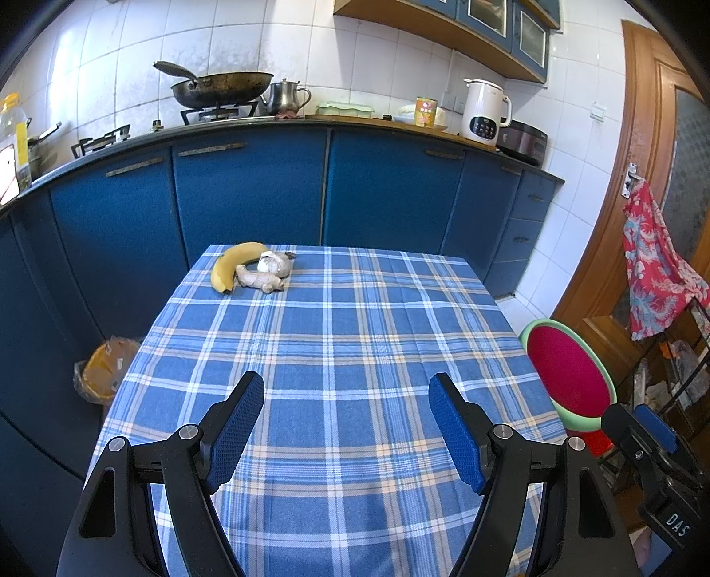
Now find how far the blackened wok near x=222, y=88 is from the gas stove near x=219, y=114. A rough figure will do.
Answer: Around 107 mm.
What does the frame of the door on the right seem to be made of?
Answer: Brown wood
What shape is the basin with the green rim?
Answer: The basin is round.
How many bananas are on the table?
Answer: One banana
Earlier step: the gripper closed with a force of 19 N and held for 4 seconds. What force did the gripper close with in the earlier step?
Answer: The gripper closed with a force of 19 N.
